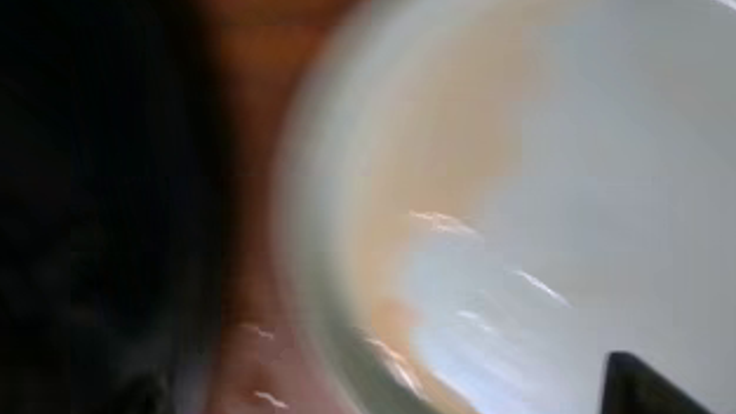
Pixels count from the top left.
[request] Is the distance from the camera to the surface at (175, 62) smaller than the distance from the camera to the surface at (716, 156)? Format: JSON
[reply] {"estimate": false}
[request] depth from camera for the surface at (598, 203)
Report lengths in metres. Format: JSON
[reply] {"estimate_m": 0.241}
[request] The surface at (464, 34): more than 0.1 meters from the lens or not? Format: JSON
[reply] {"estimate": true}
[request] What's the z-distance of the surface at (527, 361) from the camera? Report lengths in metres. Format: JSON
[reply] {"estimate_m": 0.255}
